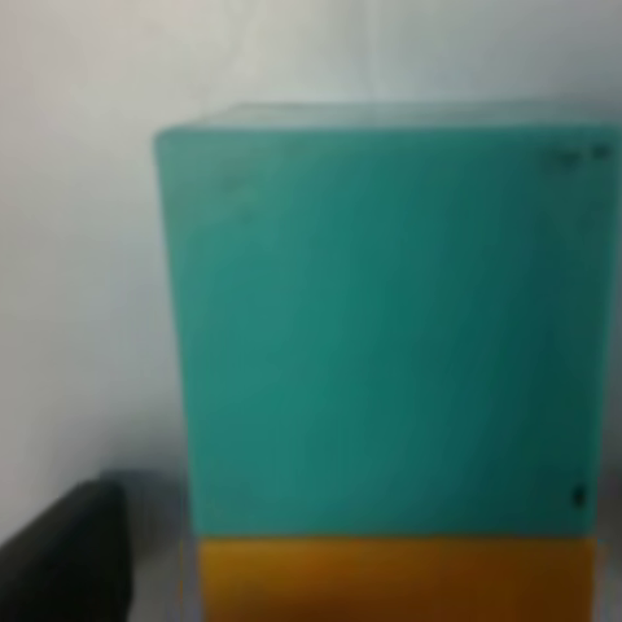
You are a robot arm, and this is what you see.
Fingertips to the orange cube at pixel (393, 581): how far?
1.1 in from the fingertips.
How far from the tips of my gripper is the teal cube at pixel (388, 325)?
1.9 in away.
